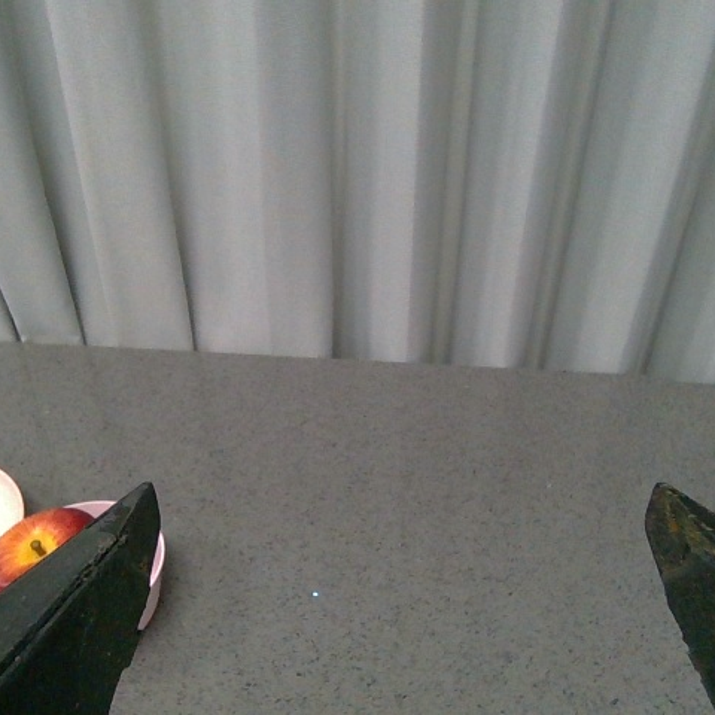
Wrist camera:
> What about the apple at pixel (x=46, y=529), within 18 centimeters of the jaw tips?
no
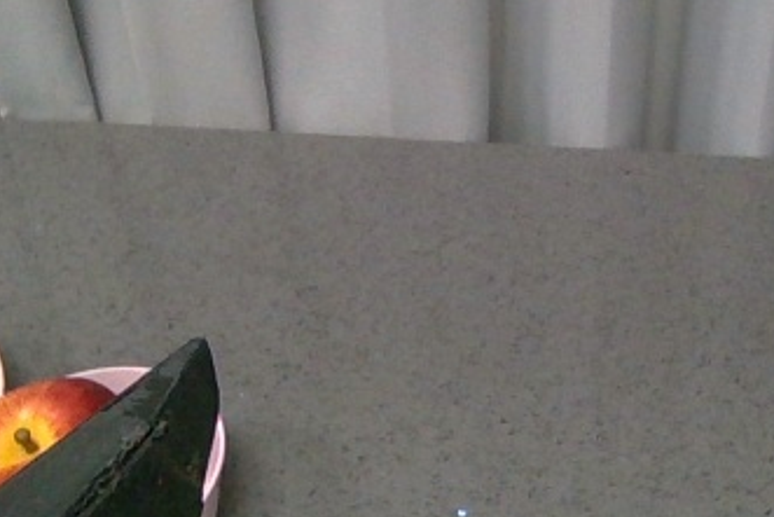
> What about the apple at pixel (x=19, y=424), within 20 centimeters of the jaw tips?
no
